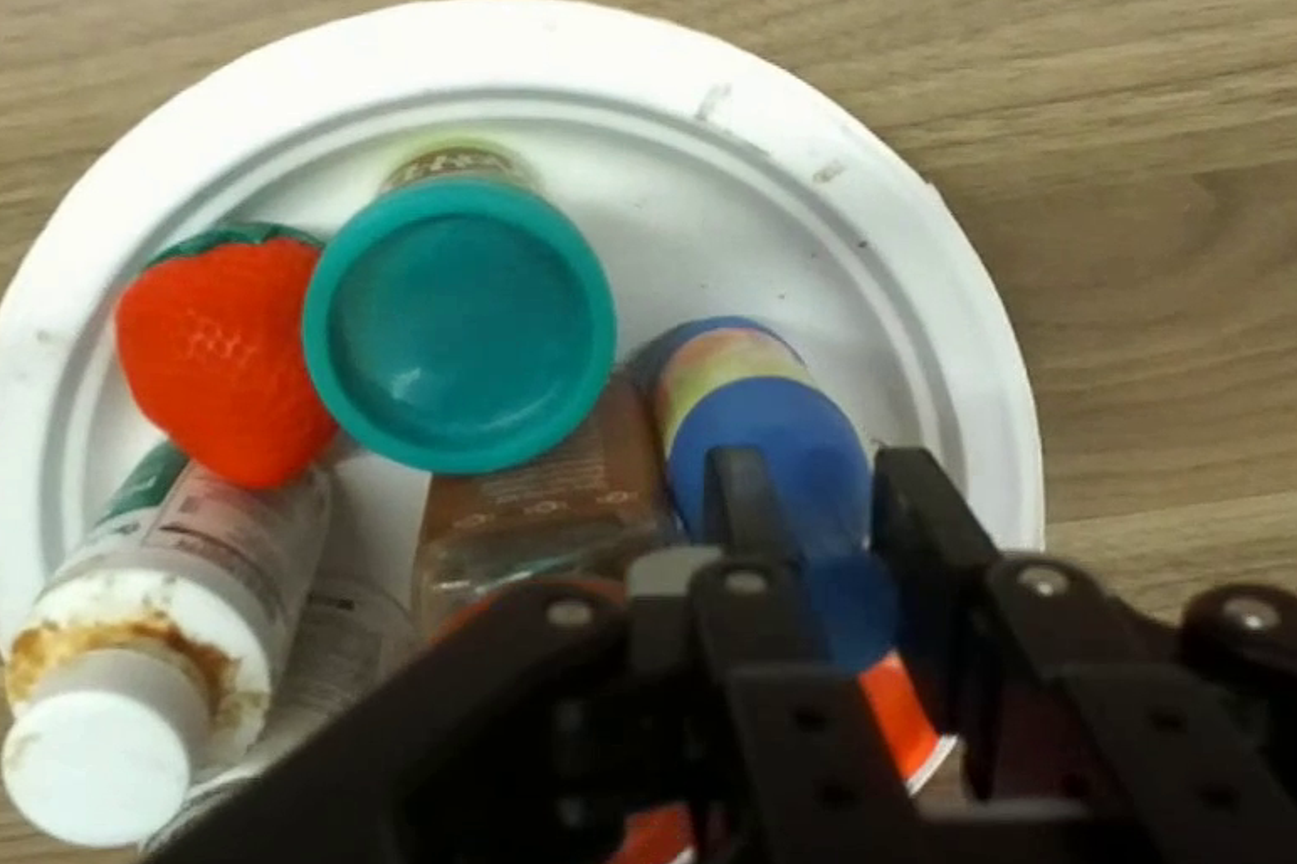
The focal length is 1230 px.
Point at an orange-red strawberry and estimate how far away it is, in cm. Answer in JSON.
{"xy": [219, 363], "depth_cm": 21.3}
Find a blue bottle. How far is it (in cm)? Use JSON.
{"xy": [775, 422], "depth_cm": 19.4}
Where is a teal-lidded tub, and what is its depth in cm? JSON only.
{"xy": [459, 323], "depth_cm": 20.1}
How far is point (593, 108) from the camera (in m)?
0.229
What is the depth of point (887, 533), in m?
0.166
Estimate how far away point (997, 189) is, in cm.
25.4
